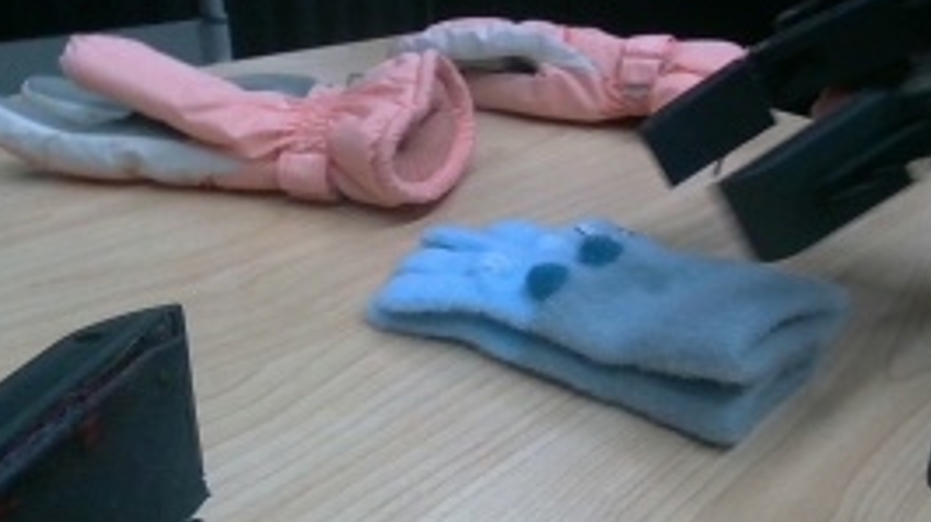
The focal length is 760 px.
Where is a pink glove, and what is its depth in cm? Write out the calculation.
Location: (547, 71)
Opposite edges: (561, 116), (570, 29)
Size in the image = √((570 − 561)² + (116 − 29)²) = 87 px
Physical size ≈ 4.9 cm
Depth = focal length × physical size / size in the image = 760 × 4.9 / 87 = 42.8 cm
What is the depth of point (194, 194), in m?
0.331
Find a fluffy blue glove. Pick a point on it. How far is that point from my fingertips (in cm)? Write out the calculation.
Where the fingertips would meet: pixel (558, 363), depth ≈ 11.4 cm
Fluffy blue glove: pixel (680, 334), depth ≈ 19.7 cm
Ahead = object depth − fingertip depth = 19.7 − 11.4 = 8.3 cm
Right of the fingertips ≈ 3.9 cm
Down from the fingertips ≈ -0.2 cm
Straight-line distance = √(ahead² + right² + down²) = √(8.3² + 3.9² + (-0.2)²) = 9.2 cm
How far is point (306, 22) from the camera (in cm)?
225.5
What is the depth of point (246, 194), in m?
0.333
